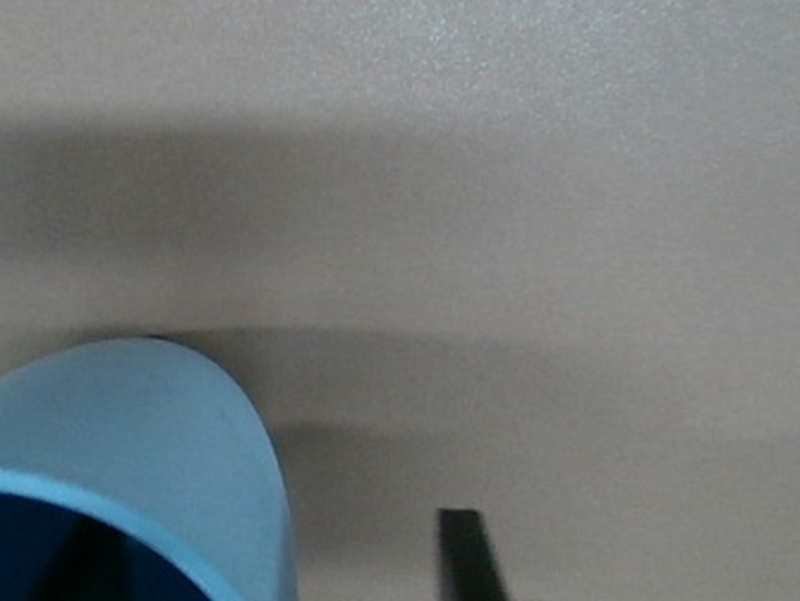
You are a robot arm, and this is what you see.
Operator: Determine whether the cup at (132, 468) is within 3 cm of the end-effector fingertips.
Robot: nope
